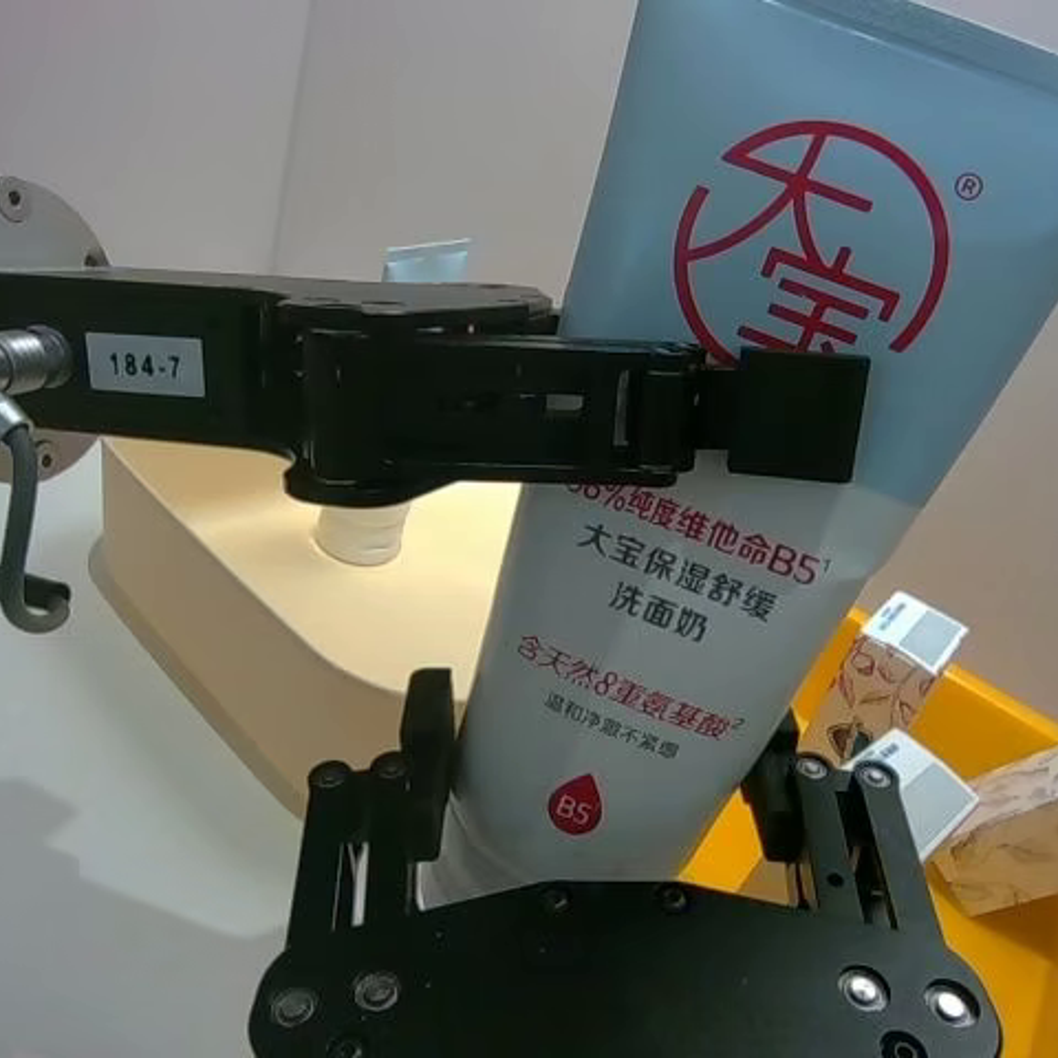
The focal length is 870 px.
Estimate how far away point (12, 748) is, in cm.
31.6
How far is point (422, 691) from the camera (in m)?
0.162
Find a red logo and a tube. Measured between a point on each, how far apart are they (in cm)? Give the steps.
Red logo: pixel (825, 303), depth ≈ 11.4 cm
Tube: pixel (882, 181), depth ≈ 10.7 cm
Difference in the image plane ≈ 1.5 cm
Depth difference = 11.4 - 10.7 = 0.7 cm
Total distance = √(difference in the image plane² + depth difference²) = √(1.5² + 0.7²) = 1.7 cm
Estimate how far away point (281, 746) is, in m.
0.324
